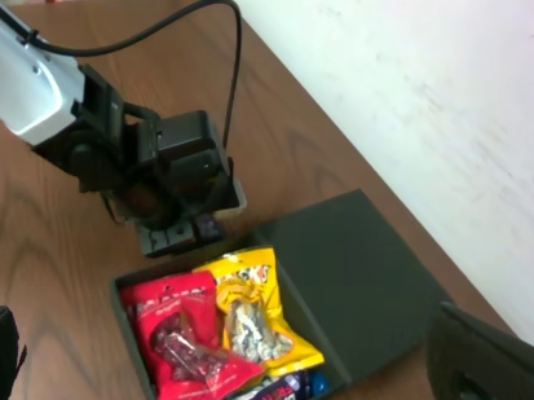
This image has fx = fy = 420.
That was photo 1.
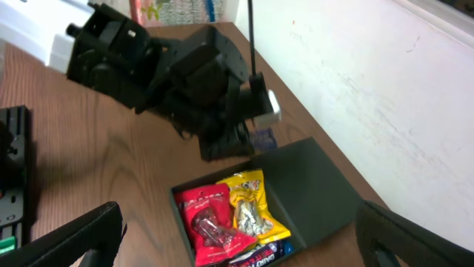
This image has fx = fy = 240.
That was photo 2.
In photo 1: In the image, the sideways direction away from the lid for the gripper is left.
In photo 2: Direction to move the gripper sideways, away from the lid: left.
